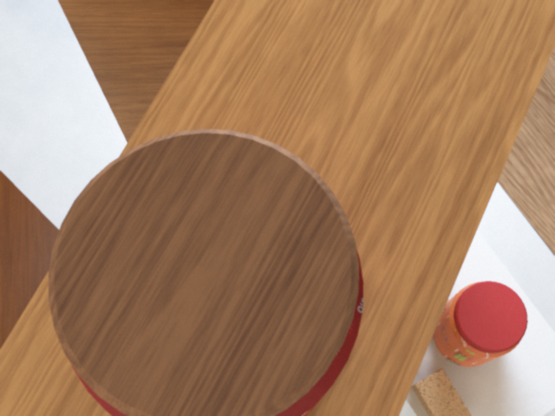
In this image, the depth of the jar at (480, 323) is roughly 78.5 cm.
The vector from the jar at (480, 323) to the spot at pixel (463, 276) has a length of 14.8 cm.
From the lens, the spot at pixel (509, 280) is about 92.5 cm away.
